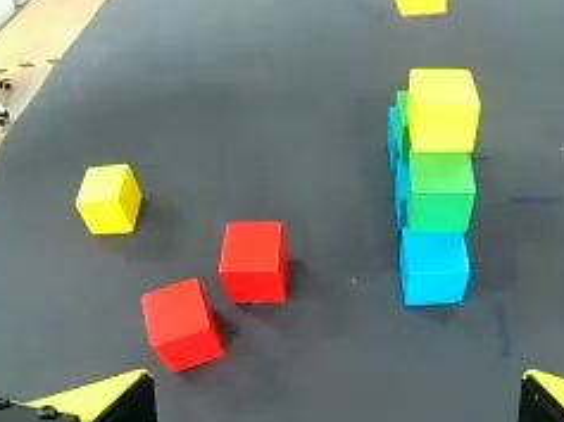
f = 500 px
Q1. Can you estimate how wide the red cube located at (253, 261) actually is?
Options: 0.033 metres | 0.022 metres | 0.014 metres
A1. 0.033 metres

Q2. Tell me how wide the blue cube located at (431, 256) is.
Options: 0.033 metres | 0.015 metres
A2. 0.033 metres

